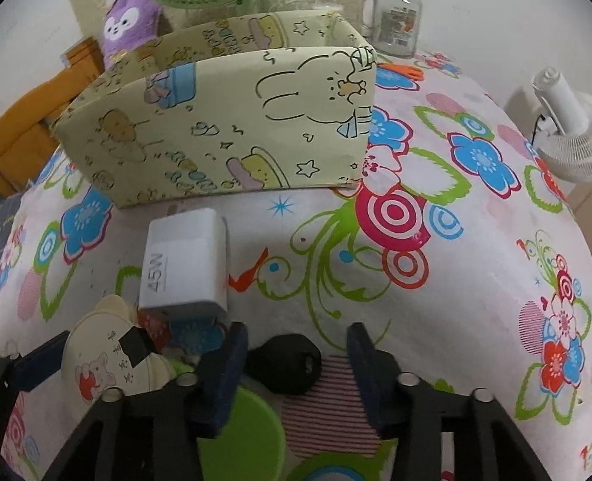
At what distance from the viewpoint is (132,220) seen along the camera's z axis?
0.583 ft

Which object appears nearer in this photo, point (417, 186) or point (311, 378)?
point (311, 378)

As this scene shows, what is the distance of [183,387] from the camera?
0.221 ft

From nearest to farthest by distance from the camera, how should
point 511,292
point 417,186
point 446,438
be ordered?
point 446,438, point 511,292, point 417,186

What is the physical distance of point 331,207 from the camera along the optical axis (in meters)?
0.169

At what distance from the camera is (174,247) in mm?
131

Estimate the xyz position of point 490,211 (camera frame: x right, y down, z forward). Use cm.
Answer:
(15.0, -2.6, 16.2)

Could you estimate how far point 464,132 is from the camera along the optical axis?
21.4 centimetres

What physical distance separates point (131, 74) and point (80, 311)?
209 millimetres

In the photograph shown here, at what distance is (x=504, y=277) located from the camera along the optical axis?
0.439 feet

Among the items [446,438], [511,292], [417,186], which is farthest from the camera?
[417,186]

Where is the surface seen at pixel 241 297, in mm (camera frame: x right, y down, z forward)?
(-30, 32, 141)

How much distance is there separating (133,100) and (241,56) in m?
0.058

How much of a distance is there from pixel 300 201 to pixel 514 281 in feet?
0.527

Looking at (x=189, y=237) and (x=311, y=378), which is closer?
(x=311, y=378)

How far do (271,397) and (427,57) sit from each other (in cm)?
53.7

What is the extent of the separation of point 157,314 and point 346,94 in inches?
5.79

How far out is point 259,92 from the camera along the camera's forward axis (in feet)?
0.354

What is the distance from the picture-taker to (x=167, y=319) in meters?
0.132

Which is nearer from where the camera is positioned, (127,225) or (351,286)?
(351,286)

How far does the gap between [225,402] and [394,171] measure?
18.2cm

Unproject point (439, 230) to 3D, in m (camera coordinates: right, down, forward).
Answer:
(0.095, -0.008, 0.155)

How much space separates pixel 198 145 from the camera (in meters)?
0.134
